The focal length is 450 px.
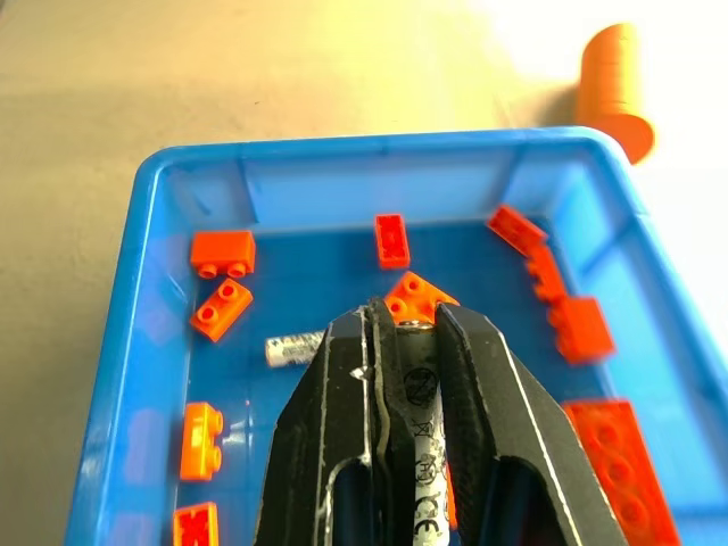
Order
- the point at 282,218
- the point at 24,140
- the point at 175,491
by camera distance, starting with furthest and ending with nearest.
the point at 24,140
the point at 282,218
the point at 175,491

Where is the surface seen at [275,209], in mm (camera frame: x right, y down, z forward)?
(-46, -35, 246)

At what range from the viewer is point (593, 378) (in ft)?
0.714

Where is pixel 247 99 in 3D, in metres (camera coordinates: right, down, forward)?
(-0.081, -0.126, 0.324)

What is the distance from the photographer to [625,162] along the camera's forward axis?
0.713 feet

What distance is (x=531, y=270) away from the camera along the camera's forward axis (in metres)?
0.243

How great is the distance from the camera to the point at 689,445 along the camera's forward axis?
0.174 metres

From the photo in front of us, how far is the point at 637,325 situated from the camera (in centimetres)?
19.7

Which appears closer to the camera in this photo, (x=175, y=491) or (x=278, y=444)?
(x=278, y=444)

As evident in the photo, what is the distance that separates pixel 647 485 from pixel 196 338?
8.37 inches

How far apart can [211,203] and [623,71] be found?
0.260 metres

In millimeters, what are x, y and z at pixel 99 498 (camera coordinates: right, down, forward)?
(-83, 72, 142)

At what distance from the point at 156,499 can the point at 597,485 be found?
0.173 metres

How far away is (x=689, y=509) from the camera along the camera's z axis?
17.6 cm

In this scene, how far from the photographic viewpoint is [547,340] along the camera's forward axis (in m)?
0.228

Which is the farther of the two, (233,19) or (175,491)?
(233,19)

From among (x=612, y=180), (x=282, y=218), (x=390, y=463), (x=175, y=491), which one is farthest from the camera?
(x=282, y=218)

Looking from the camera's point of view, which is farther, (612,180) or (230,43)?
(230,43)

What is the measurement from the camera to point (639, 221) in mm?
197

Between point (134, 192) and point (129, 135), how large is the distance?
0.400ft

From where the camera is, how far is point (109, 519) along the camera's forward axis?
0.142 metres

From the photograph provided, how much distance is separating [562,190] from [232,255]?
18.1 centimetres

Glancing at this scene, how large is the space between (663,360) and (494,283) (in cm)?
8.5
